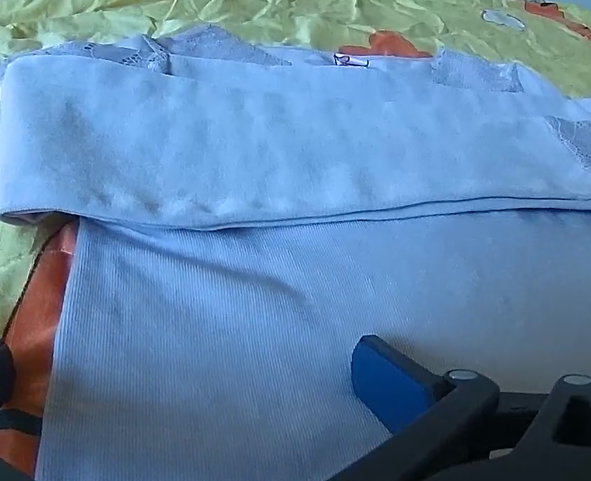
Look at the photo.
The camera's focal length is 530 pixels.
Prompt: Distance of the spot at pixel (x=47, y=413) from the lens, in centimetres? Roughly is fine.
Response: Its depth is about 12 centimetres.

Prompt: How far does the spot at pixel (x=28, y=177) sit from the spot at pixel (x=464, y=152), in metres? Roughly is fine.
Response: ~0.20 metres

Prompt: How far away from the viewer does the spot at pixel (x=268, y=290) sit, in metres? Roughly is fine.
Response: About 0.17 metres from the camera.

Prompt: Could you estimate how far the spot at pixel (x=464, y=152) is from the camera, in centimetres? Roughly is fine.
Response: It's 25 centimetres away.

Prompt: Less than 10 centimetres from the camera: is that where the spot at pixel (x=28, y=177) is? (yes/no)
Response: no

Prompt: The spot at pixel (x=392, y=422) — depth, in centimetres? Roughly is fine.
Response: 12 centimetres or so.

